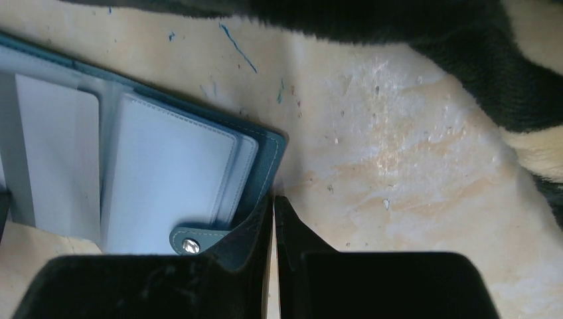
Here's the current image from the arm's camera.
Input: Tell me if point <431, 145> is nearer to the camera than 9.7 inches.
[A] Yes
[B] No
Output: [A]
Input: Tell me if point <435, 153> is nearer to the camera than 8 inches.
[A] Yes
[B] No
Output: [A]
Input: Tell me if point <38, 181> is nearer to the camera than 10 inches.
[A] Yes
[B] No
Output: [A]
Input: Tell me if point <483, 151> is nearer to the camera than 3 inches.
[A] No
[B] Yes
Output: [A]
